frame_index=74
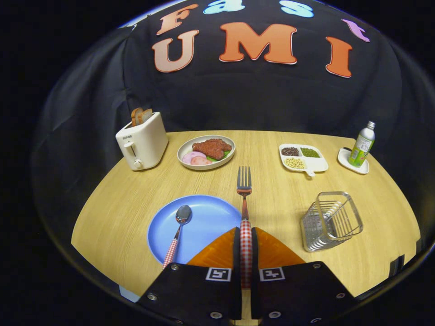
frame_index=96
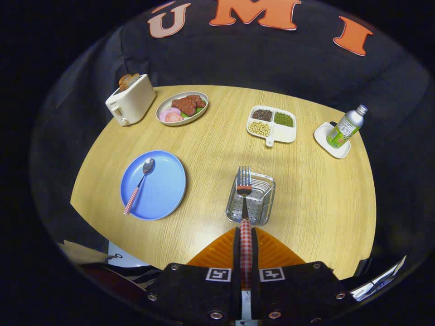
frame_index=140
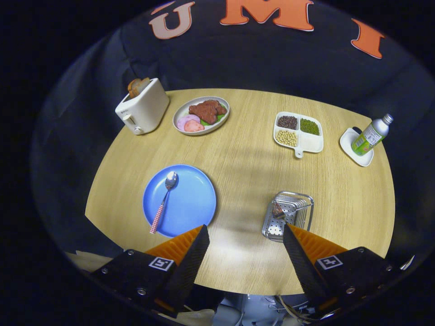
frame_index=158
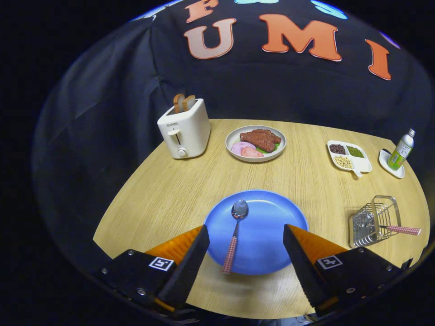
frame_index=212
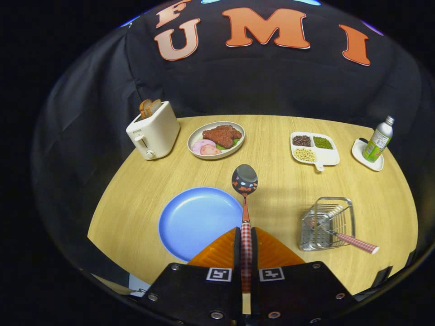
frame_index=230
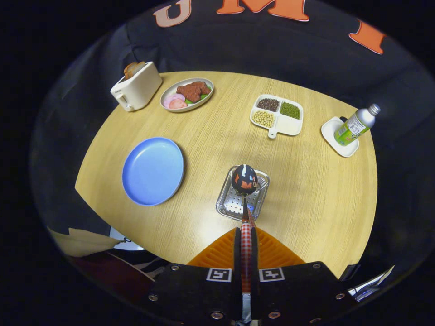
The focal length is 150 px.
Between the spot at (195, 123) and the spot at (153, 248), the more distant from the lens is the spot at (195, 123).
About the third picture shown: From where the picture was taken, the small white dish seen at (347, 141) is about 330 millimeters away.
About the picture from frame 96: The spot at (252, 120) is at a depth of 426 millimeters.
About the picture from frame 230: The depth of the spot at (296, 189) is 306 millimeters.
